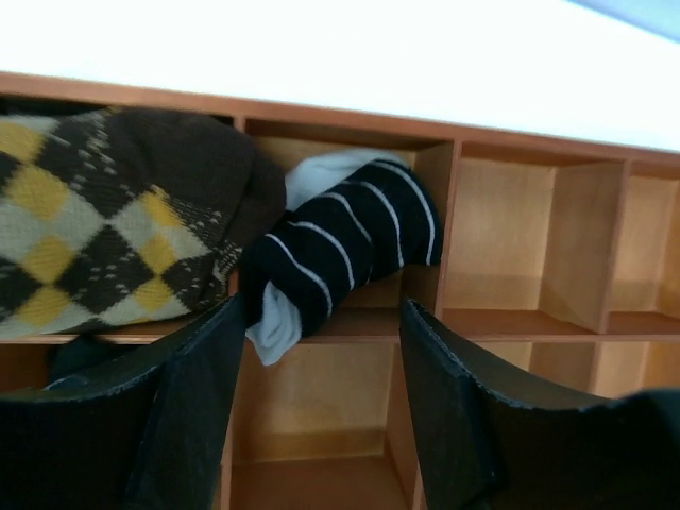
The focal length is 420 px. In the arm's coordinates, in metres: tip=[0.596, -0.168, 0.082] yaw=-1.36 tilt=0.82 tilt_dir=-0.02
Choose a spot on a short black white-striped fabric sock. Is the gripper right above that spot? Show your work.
Short black white-striped fabric sock: at (374, 223)
Going straight down, the gripper lands at: (321, 306)
Offset right in the picture ≈ 0.023 m
Offset up in the picture ≈ 0.030 m
Picture right, in the arm's axes = (cos(yaw), sin(yaw)) = (cos(-1.36), sin(-1.36)) = (0.209, -0.978)
Picture up, in the arm's axes = (-sin(yaw), cos(yaw)) = (0.978, 0.209)
Move = offset right * picture right + offset up * picture up = 0.023 * (0.209, -0.978) + 0.030 * (0.978, 0.209) = (0.034, -0.016) m
Target = tip + move = (0.596, -0.168) + (0.034, -0.016) = (0.630, -0.184) m
Distance to move = sqrt(0.034^2 + (-0.016)^2) = 0.038 m
Lined up (within 0.02 m)? 0.038 >= 0.02, so no
